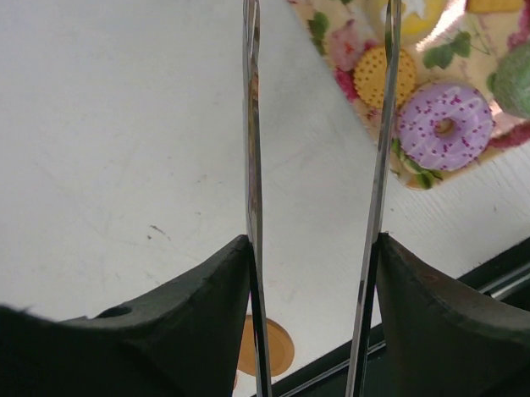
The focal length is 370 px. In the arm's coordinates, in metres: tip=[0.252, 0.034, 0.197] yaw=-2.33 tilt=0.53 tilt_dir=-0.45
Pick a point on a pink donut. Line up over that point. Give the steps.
Pink donut: at (444, 101)
Going straight down, the gripper lands at: (353, 140)
Offset right in the picture ≈ 0.067 m
Offset up in the picture ≈ 0.040 m
Picture right, in the arm's axes = (cos(yaw), sin(yaw)) = (cos(-2.33), sin(-2.33)) = (-0.688, -0.725)
Picture up, in the arm's axes = (-sin(yaw), cos(yaw)) = (0.725, -0.688)
Move = offset right × picture right + offset up × picture up = 0.067 × (-0.688, -0.725) + 0.040 × (0.725, -0.688) = (-0.017, -0.076) m
Target = tip + move = (0.252, 0.034) + (-0.017, -0.076) = (0.235, -0.042) m
Length of the move = √((-0.017)² + (-0.076)²) = 0.078 m
Lined up before the move (within 0.02 m)? 0.078 ≥ 0.02, so no
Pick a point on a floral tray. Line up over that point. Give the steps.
Floral tray: at (459, 53)
Going straight down, the gripper lands at: (353, 140)
Offset right in the picture ≈ 0.078 m
Offset up in the picture ≈ 0.072 m
Picture right, in the arm's axes = (cos(yaw), sin(yaw)) = (cos(-2.33), sin(-2.33)) = (-0.688, -0.725)
Picture up, in the arm's axes = (-sin(yaw), cos(yaw)) = (0.725, -0.688)
Move = offset right × picture right + offset up × picture up = 0.078 × (-0.688, -0.725) + 0.072 × (0.725, -0.688) = (-0.001, -0.106) m
Target = tip + move = (0.252, 0.034) + (-0.001, -0.106) = (0.251, -0.072) m
Length of the move = √((-0.001)² + (-0.106)²) = 0.106 m
Lined up before the move (within 0.02 m)? 0.106 ≥ 0.02, so no
